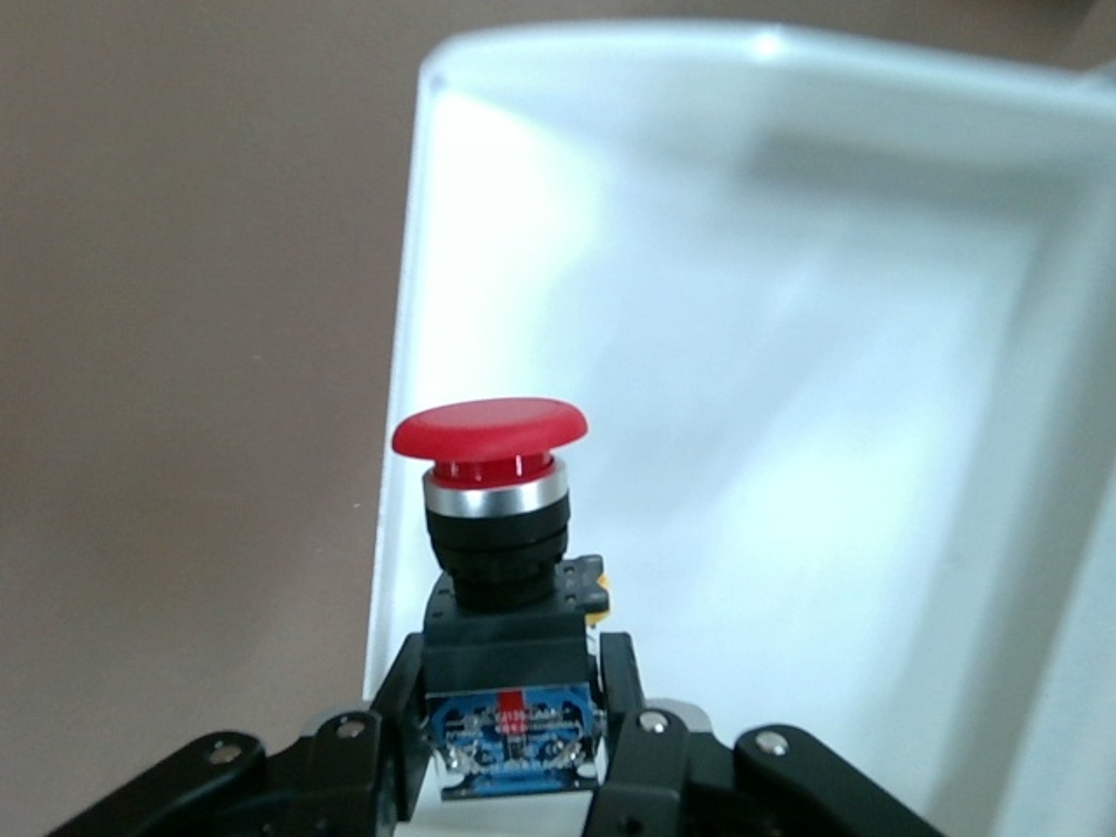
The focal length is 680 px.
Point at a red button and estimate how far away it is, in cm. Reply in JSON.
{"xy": [490, 443], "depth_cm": 13.4}
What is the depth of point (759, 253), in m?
0.32
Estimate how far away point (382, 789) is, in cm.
10.4
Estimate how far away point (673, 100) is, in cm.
30.5
